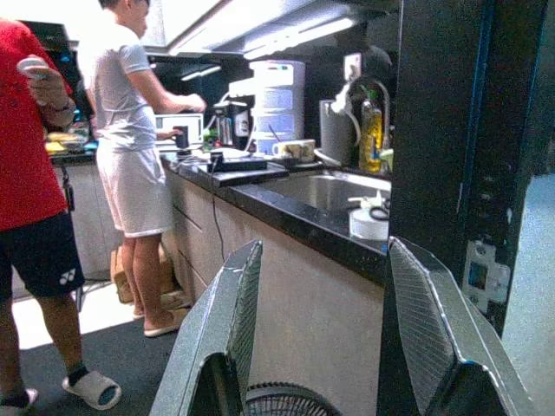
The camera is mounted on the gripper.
Let me know the depth of the black-topped kitchen bench located at x=286, y=209. Use a full sentence.
=> From the lens, the black-topped kitchen bench located at x=286, y=209 is about 69.0 centimetres away.
Compare the surface at x=455, y=346 with the surface at x=300, y=76: which one is closer to the camera? Use a full sentence.
=> In the comparison between the surface at x=455, y=346 and the surface at x=300, y=76, the closer to the camera is the surface at x=455, y=346.
Tell me the distance from the viewpoint to the surface at x=310, y=240. Use a full sentence.
=> In camera coordinates, the surface at x=310, y=240 has a depth of 61.3 centimetres.
is the surface at x=285, y=219 nearer to camera compared to the surface at x=65, y=205
Reply YES or NO.
=> YES.
How far is the surface at x=452, y=193 from me, looking through this camera? Use a full sentence.
=> The surface at x=452, y=193 has a depth from the camera of 32.2 centimetres.
Guess how far the surface at x=381, y=162 is from the lens. Use a full sentence.
=> From the look of it, the surface at x=381, y=162 is 105.8 centimetres from the camera.
How far apart are the black-topped kitchen bench located at x=286, y=209 and the surface at x=381, y=162 in real space, point to point? Use a full sentence.
=> The vector from the black-topped kitchen bench located at x=286, y=209 to the surface at x=381, y=162 has a length of 48.7 centimetres.
